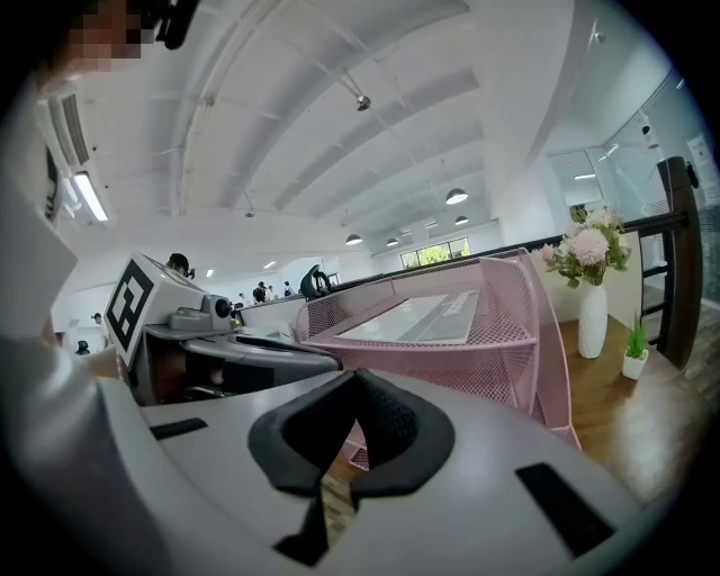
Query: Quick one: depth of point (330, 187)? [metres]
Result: 3.95
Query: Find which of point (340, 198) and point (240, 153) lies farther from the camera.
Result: point (340, 198)
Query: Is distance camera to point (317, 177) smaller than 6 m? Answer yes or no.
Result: Yes.
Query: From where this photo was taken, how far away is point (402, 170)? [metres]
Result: 3.59
